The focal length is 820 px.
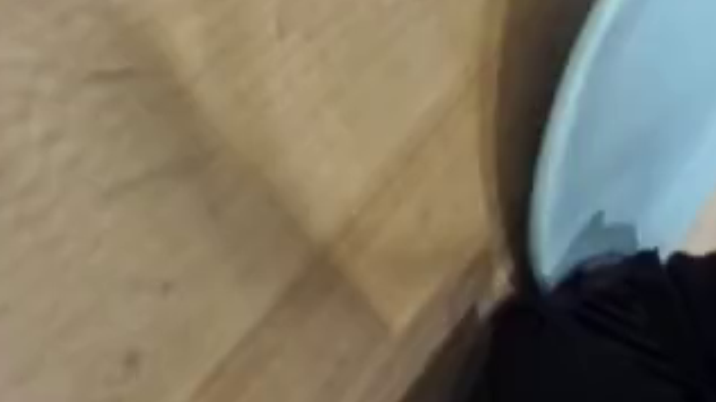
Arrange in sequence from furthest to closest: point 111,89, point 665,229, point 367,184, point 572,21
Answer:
1. point 665,229
2. point 572,21
3. point 367,184
4. point 111,89

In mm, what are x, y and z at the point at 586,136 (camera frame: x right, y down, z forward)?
(48, -14, 170)

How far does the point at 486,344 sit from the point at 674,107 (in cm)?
7.5

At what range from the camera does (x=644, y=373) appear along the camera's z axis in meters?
0.140

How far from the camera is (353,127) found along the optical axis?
11.0 cm

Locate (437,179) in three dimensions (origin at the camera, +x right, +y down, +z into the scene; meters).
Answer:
(0.013, -0.003, 0.132)

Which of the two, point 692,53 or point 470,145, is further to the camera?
point 692,53

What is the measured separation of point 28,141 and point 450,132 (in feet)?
0.240

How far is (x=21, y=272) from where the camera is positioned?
2.93 inches

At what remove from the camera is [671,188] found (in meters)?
0.192

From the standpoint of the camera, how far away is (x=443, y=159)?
0.435 feet

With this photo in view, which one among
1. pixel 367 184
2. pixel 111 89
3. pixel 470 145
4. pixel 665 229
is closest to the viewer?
pixel 111 89

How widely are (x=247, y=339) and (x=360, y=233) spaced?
0.024 meters

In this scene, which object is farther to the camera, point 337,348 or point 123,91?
point 337,348

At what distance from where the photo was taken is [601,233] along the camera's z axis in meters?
0.178

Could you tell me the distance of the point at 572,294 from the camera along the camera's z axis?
0.164m

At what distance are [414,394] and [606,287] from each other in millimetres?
52

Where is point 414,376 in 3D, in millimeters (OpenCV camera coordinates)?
(10, 29, 136)

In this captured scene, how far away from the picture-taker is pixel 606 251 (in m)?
0.181

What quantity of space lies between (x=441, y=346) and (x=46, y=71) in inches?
3.47

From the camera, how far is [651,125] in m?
0.179

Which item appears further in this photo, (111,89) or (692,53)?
(692,53)
